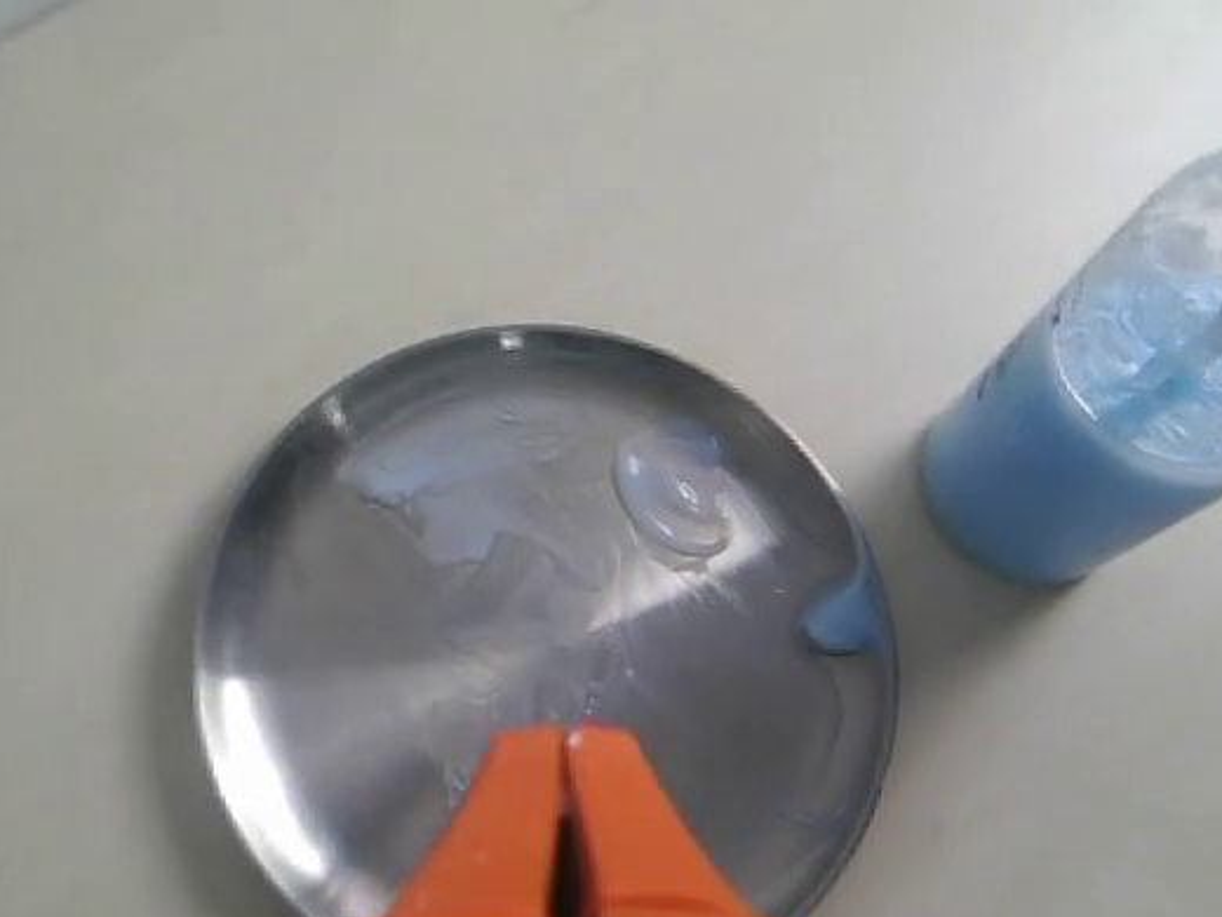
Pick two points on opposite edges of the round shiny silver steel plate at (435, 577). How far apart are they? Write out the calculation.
True size ≈ 25.8 cm
Edge pixels: (197, 635), (888, 618)
Apparent size = √((888 − 197)² + (635 − 618)²) = 691 px
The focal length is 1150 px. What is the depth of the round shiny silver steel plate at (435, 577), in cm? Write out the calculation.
Distance = focal length × true size / apparent size = 1150 × 25.8 / 691 = 42.9 cm
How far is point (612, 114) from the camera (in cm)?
53.1
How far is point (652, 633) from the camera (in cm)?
44.9
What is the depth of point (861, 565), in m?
0.450
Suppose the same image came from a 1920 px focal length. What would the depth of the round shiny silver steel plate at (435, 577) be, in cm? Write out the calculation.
Distance = focal length × true size / apparent size = 1920 × 25.8 / 691 = 71.7 cm
